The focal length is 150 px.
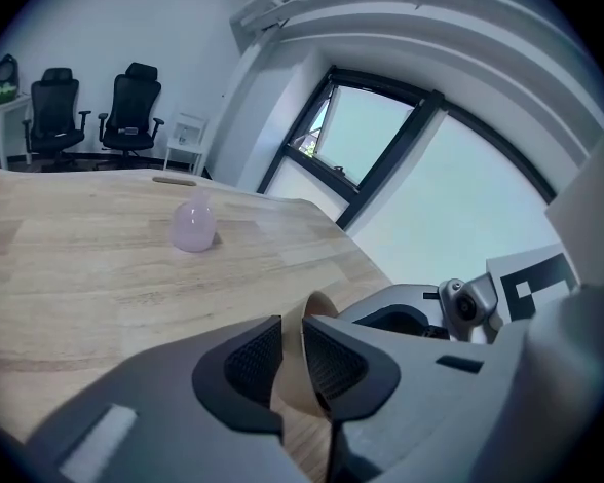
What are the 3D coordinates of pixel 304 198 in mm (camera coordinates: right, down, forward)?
(24, -370, 1318)

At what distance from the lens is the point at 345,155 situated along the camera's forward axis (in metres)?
1.26

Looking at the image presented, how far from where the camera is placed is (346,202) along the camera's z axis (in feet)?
3.53

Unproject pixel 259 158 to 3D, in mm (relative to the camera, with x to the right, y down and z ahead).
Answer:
(-394, -780, 1326)

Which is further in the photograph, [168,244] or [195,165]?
[195,165]

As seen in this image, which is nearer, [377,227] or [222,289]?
[222,289]

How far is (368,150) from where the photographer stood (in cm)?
108.4

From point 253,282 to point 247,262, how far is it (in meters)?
0.04

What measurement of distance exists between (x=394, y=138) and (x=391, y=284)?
2.868 ft

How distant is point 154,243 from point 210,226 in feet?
0.32

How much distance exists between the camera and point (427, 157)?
29.63 inches

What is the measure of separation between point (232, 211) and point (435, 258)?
108.6 cm

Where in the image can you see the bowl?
(290, 383)

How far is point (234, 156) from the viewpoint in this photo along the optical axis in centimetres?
141.7

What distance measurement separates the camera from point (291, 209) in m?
0.61

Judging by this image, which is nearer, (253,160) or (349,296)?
(349,296)

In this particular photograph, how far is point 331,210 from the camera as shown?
3.817 ft

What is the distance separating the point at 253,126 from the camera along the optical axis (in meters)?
1.21
